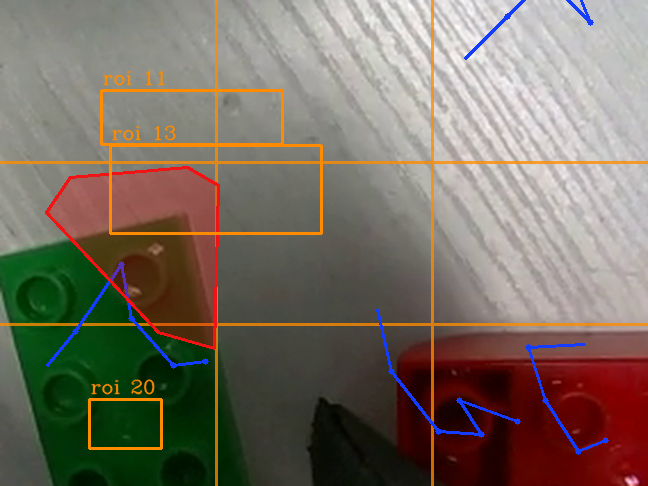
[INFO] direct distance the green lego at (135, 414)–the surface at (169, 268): 1 inch
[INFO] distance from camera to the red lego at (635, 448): 5 inches
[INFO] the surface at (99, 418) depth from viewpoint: 5 inches
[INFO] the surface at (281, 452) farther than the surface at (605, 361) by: 1 inch
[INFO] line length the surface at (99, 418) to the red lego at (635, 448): 3 inches
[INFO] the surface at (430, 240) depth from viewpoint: 6 inches
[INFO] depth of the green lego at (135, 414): 5 inches
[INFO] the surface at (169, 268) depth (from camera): 5 inches
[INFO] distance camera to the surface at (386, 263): 6 inches
